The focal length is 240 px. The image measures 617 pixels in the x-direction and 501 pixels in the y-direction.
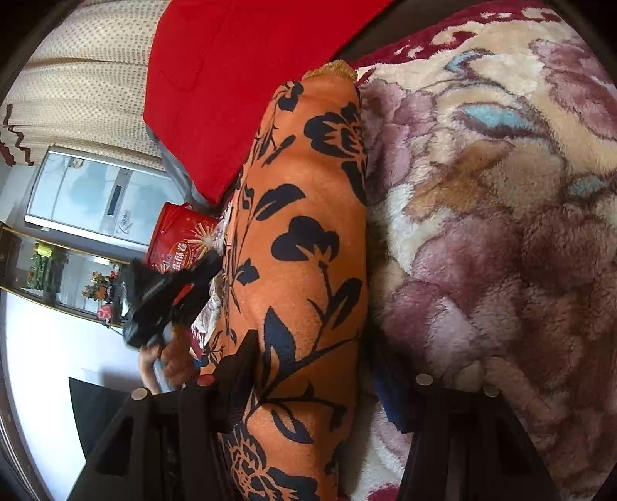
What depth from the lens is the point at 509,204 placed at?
7.1 centimetres

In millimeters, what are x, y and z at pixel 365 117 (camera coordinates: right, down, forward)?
(46, -126, 164)

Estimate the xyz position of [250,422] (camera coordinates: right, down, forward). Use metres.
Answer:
(-0.028, 0.071, 0.090)

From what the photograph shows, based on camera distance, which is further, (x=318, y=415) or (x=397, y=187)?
(x=397, y=187)

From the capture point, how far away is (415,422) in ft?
0.208

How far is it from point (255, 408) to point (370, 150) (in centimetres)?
17.4

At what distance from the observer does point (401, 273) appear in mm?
117

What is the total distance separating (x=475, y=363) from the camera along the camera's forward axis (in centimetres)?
7.4

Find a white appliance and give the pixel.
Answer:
(100,196)

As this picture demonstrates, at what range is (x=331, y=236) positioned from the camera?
0.103 m

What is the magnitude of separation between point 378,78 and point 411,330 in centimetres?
21.2

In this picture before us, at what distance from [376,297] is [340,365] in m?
0.046

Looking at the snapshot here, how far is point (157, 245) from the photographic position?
609mm

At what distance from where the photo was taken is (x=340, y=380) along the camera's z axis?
0.097m

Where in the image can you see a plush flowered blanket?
[501, 231]

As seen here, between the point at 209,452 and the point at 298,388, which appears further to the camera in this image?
the point at 298,388

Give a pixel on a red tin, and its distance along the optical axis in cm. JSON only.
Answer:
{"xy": [177, 239], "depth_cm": 64.0}

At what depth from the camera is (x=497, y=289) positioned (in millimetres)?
73

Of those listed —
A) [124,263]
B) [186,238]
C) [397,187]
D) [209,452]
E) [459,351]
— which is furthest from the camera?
[124,263]
